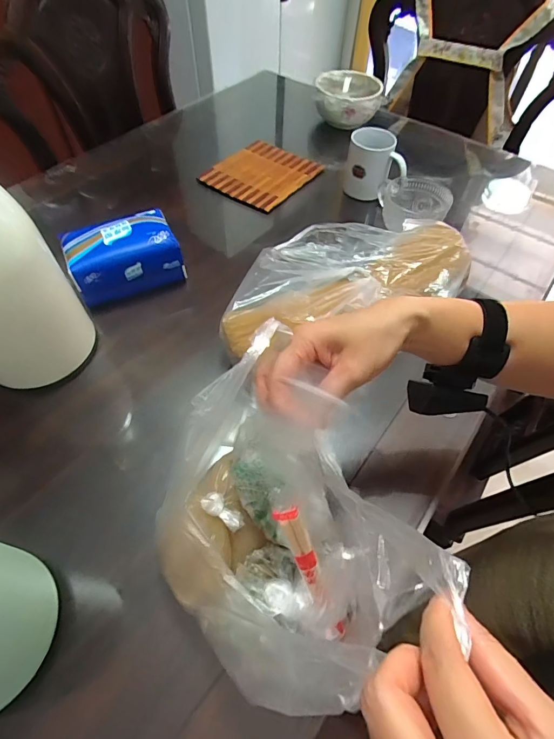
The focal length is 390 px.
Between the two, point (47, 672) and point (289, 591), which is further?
point (47, 672)

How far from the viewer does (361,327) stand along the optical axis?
29.2 centimetres

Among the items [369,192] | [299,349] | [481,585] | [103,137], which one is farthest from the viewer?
[103,137]

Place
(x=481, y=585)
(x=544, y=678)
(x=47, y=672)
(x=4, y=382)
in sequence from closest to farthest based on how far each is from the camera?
(x=47, y=672)
(x=544, y=678)
(x=4, y=382)
(x=481, y=585)

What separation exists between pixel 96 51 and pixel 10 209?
0.834 metres

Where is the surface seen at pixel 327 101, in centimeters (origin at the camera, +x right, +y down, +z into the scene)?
(11.6, -61.4, 88.9)

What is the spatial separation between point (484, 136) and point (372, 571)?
1.277m

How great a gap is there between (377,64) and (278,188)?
844mm

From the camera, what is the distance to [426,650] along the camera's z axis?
15.9 centimetres

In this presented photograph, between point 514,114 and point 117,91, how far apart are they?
1.671 meters

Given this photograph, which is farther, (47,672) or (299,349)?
(47,672)

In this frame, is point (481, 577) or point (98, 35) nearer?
point (481, 577)

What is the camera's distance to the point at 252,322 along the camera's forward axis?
1.540 feet

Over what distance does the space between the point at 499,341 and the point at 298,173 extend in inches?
25.29

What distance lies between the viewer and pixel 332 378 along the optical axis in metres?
0.287

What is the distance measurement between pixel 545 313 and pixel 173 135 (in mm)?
1255

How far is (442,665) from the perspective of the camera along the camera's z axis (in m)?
0.152

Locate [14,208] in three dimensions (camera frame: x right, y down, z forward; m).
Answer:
(-0.276, -0.170, 0.409)

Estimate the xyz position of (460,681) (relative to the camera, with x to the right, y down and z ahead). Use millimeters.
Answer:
(69, 118, 146)

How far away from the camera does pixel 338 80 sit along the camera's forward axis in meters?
0.940

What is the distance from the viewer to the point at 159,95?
1.156 meters

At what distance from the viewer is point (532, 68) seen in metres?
1.455

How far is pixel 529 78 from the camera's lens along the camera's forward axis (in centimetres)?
150.2
